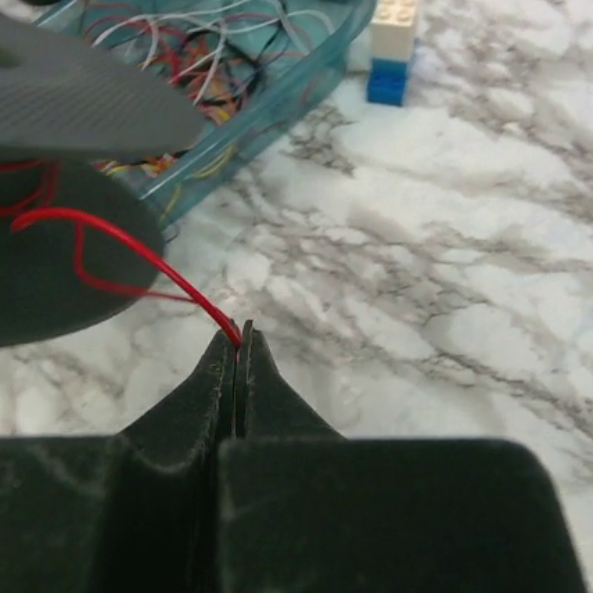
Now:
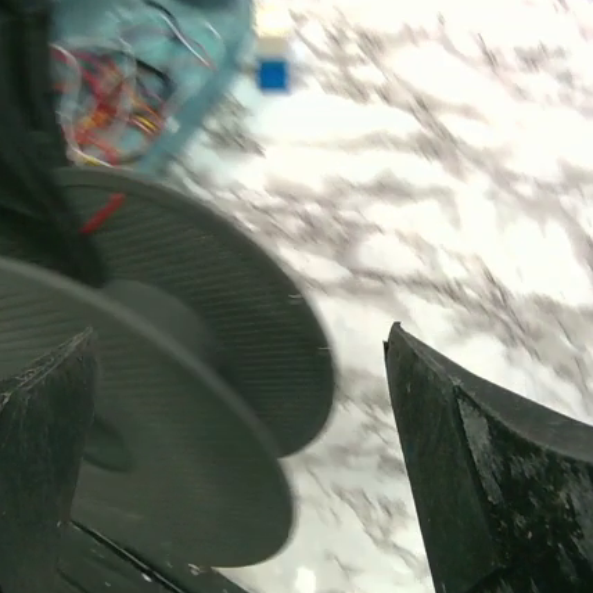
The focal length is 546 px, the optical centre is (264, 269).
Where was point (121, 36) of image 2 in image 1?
[220, 16]
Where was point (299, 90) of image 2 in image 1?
[416, 106]
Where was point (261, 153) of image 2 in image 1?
[350, 173]
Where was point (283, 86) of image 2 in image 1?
[397, 98]
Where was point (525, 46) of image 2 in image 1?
out of view
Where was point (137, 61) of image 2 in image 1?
[227, 43]
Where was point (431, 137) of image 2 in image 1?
[585, 193]
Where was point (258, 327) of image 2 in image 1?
hidden
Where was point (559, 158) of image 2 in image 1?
out of view
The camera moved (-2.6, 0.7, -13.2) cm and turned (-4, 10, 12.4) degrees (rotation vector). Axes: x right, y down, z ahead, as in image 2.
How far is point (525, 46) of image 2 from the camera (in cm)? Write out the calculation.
Match in image 1: out of view, so can't triangulate
Depth by eye ≈ 59.3 cm
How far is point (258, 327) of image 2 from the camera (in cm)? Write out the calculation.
Match in image 1: hidden, so can't triangulate
Depth by eye ≈ 24.5 cm
